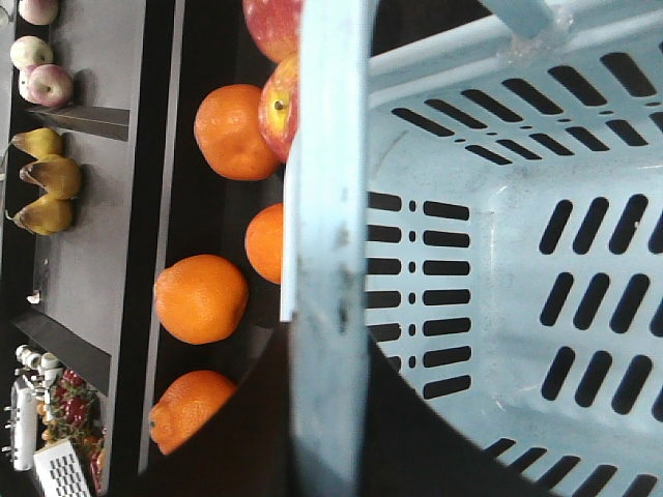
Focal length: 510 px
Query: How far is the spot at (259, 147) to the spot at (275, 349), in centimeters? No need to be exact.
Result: around 38 cm
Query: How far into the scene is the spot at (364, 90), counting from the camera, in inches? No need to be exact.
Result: around 3 in
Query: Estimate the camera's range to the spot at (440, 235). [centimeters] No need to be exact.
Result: around 30 cm
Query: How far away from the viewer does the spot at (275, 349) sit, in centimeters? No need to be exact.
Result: around 10 cm
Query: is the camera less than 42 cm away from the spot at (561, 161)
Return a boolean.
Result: true
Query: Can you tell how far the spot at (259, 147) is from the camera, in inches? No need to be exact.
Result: around 18 in
